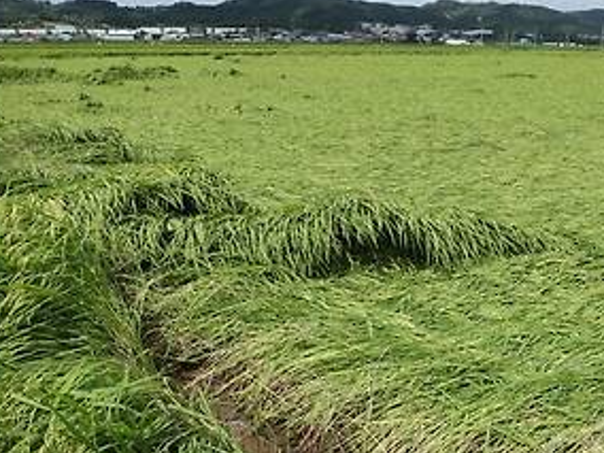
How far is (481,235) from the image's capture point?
15.8 ft

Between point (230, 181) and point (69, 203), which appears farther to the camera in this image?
point (230, 181)

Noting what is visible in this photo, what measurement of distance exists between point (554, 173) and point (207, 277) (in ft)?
15.4

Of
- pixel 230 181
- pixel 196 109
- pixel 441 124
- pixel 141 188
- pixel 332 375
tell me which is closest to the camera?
pixel 332 375

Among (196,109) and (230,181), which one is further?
(196,109)

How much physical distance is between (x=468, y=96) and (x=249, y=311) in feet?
49.5

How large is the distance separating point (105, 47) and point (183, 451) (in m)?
52.5

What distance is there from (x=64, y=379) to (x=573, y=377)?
5.62 feet

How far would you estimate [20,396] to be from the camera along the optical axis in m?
2.52

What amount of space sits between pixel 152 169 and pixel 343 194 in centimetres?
158

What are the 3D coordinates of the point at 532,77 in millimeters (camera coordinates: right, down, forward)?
(7445, -4815, 25822)

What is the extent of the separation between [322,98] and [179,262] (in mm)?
13378

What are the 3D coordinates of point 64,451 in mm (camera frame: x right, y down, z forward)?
(-661, 641, 2373)

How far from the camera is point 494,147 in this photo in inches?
387

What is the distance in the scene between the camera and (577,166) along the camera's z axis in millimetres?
8231

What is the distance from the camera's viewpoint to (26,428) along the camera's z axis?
102 inches

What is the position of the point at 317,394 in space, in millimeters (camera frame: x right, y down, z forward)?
(61, 628, 3012)

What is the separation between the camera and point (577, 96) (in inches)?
725

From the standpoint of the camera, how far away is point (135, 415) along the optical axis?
251 cm

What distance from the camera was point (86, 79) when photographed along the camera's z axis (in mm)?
24144

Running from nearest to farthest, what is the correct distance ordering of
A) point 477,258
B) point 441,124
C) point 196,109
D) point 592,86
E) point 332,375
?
point 332,375, point 477,258, point 441,124, point 196,109, point 592,86

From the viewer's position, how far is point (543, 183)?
7223mm

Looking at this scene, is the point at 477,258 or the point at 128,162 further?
the point at 128,162
